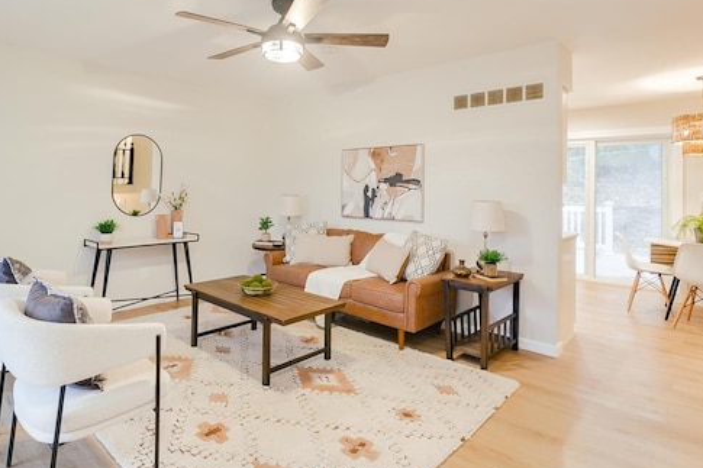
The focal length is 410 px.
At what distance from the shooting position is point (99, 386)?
1757 mm

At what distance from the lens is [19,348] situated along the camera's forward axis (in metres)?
1.50

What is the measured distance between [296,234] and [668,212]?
503 centimetres

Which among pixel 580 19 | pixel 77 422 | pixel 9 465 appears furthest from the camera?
pixel 580 19

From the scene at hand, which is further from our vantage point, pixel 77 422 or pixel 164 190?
pixel 164 190

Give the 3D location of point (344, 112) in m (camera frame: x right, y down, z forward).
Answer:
(-0.11, -1.51, 5.07)

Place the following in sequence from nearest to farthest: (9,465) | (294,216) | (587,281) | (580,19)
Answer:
(9,465), (580,19), (294,216), (587,281)

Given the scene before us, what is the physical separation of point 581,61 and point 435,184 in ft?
5.88

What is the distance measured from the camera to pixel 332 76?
4.66m

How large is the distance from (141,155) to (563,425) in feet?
15.2

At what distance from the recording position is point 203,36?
339 centimetres

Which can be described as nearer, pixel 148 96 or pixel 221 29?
pixel 221 29

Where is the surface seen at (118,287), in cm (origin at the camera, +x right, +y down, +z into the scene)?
(-264, 60, 449)

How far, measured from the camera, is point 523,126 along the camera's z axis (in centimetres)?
376

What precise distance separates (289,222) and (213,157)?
4.47 ft

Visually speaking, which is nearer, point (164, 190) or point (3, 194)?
point (3, 194)

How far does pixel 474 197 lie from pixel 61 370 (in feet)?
11.7

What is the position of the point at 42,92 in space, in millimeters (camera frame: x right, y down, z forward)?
(-3024, -1389, 3755)

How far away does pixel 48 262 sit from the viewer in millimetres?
3925

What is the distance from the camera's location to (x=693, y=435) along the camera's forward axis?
2.58m

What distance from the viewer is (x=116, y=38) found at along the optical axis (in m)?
3.36

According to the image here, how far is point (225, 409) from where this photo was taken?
2559 millimetres

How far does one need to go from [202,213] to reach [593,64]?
182 inches
